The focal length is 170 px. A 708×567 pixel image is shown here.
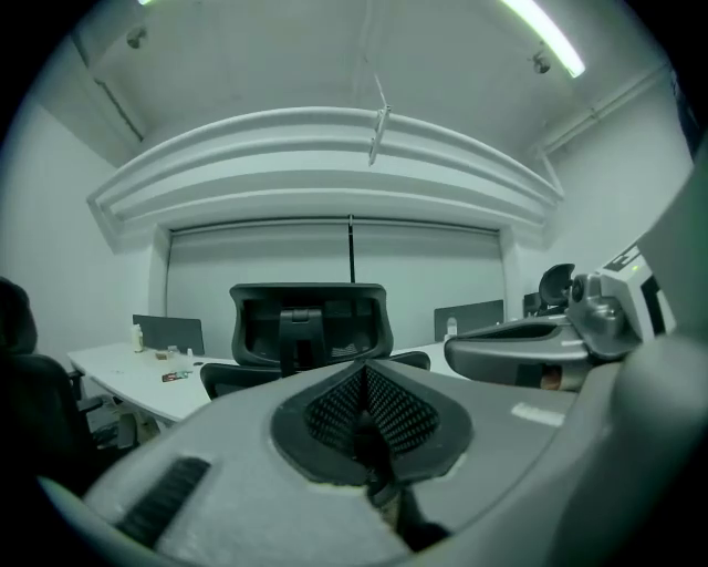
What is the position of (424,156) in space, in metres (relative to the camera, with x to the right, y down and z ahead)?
(0.441, -0.813, 0.911)

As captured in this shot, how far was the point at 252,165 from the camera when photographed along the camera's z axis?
0.94m

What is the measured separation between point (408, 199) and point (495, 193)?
38.51 inches

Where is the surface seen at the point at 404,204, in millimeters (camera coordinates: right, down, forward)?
(376, -605, 1241)

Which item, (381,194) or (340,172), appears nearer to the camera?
(340,172)

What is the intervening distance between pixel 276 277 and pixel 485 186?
204.2 centimetres

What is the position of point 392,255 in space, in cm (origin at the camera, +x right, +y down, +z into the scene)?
(29.3, -20.8, 136.9)

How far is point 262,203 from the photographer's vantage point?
3.511 feet

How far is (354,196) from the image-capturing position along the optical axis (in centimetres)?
118.3

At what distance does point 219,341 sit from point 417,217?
1.97m

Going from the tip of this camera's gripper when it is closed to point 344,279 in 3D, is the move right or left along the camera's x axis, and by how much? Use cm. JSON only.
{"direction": "left", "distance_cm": 10.5}

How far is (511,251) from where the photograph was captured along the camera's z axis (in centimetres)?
145.2

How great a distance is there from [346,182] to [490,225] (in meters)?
1.59

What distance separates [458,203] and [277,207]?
1.57m

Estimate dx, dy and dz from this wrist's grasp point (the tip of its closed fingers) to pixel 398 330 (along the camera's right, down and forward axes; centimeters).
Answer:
(33.5, 36.3, 121.4)

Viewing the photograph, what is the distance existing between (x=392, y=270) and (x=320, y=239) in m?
0.63

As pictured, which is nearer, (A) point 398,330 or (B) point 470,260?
(A) point 398,330

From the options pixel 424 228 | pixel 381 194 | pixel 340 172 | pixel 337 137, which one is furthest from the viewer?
pixel 424 228

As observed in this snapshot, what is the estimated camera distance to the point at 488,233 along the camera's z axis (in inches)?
62.57

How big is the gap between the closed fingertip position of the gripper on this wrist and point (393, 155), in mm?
1186

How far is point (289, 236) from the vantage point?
1.24m

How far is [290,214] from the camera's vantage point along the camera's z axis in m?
1.22

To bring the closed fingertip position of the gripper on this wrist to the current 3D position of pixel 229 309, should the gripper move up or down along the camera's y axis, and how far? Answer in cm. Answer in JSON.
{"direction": "down", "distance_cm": 17.7}

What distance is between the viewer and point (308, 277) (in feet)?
4.07

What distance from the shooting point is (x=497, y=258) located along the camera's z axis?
1598 mm

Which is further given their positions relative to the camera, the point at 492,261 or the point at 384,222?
the point at 492,261

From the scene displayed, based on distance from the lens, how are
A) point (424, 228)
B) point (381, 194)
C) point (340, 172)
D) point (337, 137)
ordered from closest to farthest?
1. point (337, 137)
2. point (340, 172)
3. point (381, 194)
4. point (424, 228)
